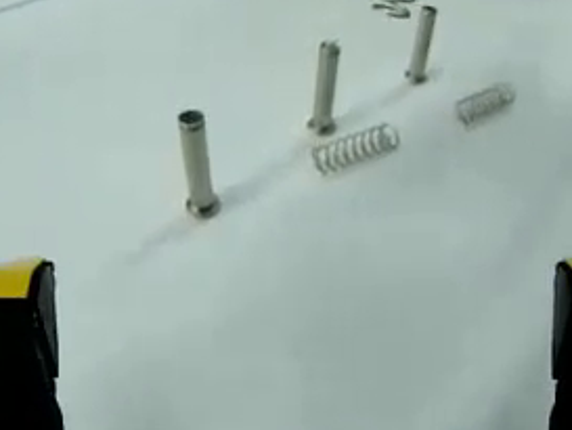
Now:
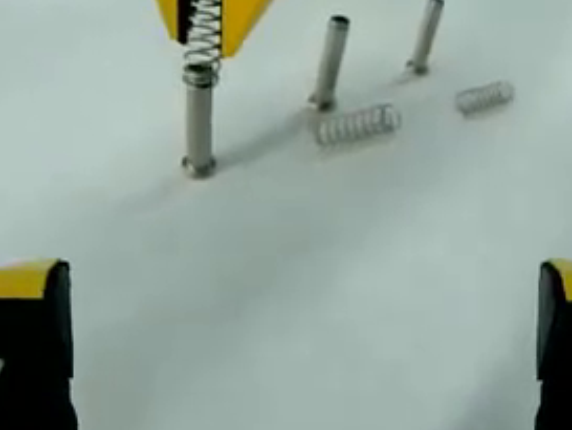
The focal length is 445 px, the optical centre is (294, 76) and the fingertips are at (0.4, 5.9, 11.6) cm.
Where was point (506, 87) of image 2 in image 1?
[506, 88]
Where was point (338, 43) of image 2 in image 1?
[330, 67]
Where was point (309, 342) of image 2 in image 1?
[319, 368]
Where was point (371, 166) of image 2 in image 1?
[374, 188]
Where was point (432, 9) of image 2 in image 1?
[426, 18]
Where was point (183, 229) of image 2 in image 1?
[191, 270]
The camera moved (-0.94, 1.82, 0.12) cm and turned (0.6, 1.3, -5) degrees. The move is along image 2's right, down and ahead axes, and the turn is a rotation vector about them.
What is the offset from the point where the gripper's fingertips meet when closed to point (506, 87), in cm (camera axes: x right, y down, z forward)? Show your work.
Match in image 1: (506, 88)
Lens distortion: too large to triangulate
Depth ~ 30.1 cm
Right of the camera ~ 15.6 cm
Down from the camera ~ 0.8 cm
Offset = (right, down, depth) - fingertips = (15.6, 0.8, 30.1) - (0.4, 5.9, 11.6) = (15.2, -5.1, 18.5) cm
Would the fingertips close on that exact spot? no
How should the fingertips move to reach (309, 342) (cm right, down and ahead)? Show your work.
Match in image 1: (319, 368)
Lens distortion: too large to triangulate
Depth ~ 14.1 cm
Right of the camera ~ 0.5 cm
Down from the camera ~ 9.7 cm
Offset = (right, down, depth) - fingertips = (0.5, 9.7, 14.1) - (0.4, 5.9, 11.6) = (0.1, 3.8, 2.5) cm
Would the fingertips close on that exact spot? no
